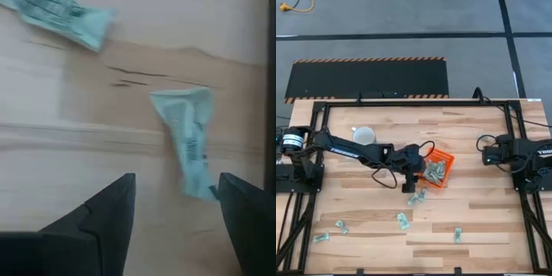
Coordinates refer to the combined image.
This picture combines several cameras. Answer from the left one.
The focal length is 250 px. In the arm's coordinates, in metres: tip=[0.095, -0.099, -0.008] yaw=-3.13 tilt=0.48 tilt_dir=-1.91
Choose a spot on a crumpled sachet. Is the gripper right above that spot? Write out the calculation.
Crumpled sachet: pixel (188, 139)
Where the gripper would land: (170, 180)
Offset right in the image: about 0.004 m
Offset up in the image: about 0.019 m
Image right, in the arm's axes = (cos(yaw), sin(yaw)) = (cos(-3.13), sin(-3.13)) = (-1.000, -0.012)
Image up, in the arm's axes = (-sin(yaw), cos(yaw)) = (0.012, -1.000)
Move = offset right * image right + offset up * image up = 0.004 * (-1.000, -0.012) + 0.019 * (0.012, -1.000) = (-0.004, -0.019) m
Target = tip + move = (0.095, -0.099) + (-0.004, -0.019) = (0.091, -0.118) m
Length of the move = sqrt((-0.004)^2 + (-0.019)^2) = 0.019 m
Lined up (within 0.02 m)? 0.019 < 0.02, so yes
